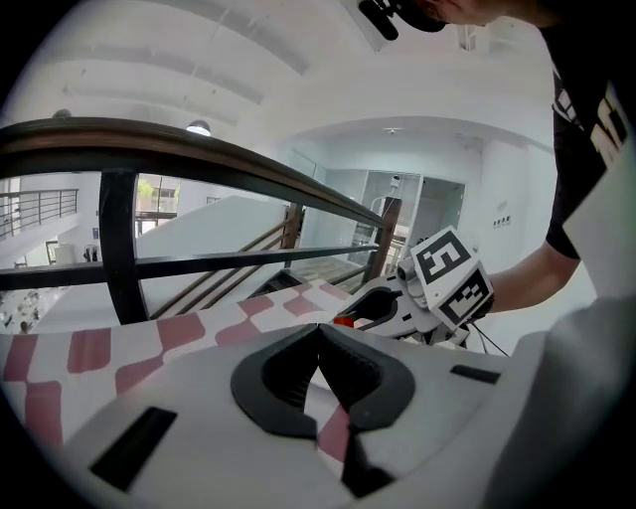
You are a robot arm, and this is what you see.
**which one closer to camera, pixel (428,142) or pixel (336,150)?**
Pixel (428,142).

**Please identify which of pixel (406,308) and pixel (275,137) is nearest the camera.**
Pixel (406,308).

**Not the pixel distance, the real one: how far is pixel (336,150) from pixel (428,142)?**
221 centimeters.

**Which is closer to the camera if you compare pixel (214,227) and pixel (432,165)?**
Pixel (214,227).

